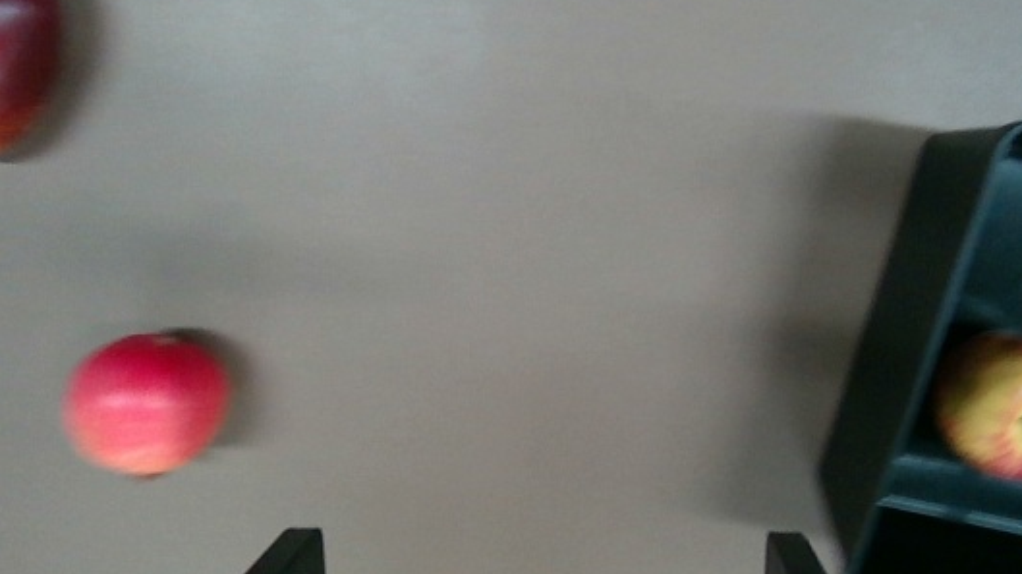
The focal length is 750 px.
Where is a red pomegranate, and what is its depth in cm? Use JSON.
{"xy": [143, 402], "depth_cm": 40.1}
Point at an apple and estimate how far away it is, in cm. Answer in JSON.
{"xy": [1017, 404], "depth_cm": 37.1}
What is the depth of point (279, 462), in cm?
47.5
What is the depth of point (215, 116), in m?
0.421
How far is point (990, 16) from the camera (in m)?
0.388
